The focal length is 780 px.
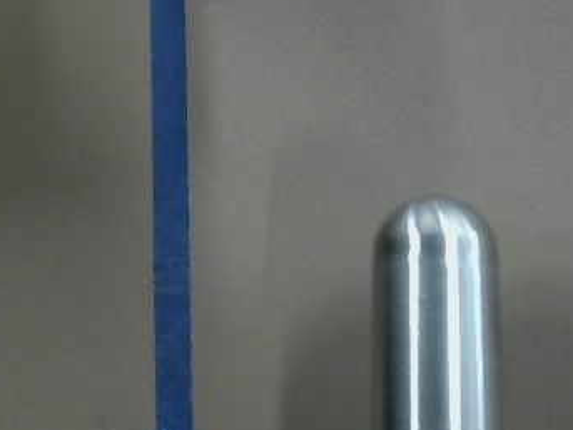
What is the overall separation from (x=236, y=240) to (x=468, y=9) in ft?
0.265

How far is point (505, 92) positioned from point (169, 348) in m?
0.105

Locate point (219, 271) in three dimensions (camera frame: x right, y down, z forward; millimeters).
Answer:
(-16, 14, 199)

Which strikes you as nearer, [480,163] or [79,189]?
[480,163]

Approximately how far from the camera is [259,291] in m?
0.196

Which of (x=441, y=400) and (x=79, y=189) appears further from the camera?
(x=79, y=189)

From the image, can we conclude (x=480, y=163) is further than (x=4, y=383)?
No

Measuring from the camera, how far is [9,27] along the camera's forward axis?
0.711ft

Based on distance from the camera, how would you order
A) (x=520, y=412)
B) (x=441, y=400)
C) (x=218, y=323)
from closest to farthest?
(x=441, y=400) < (x=520, y=412) < (x=218, y=323)

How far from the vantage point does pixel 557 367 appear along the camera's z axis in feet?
0.579

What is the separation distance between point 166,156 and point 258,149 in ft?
0.080

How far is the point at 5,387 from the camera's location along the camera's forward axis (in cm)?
21.6

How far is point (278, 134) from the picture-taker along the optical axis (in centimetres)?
19.5

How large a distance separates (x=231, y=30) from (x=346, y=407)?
9.8cm

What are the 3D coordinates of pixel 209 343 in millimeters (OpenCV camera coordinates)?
(-19, 32, 200)

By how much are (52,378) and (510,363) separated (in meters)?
0.116

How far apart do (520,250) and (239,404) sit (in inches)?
3.09

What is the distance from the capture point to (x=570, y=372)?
17.6cm

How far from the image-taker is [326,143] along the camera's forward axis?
0.192 metres

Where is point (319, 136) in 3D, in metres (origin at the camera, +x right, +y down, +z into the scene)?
(0.008, -0.019, 0.192)

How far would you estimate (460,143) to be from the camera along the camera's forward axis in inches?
7.19

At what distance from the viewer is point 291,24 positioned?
0.195 metres

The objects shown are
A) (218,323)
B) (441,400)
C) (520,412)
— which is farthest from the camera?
(218,323)
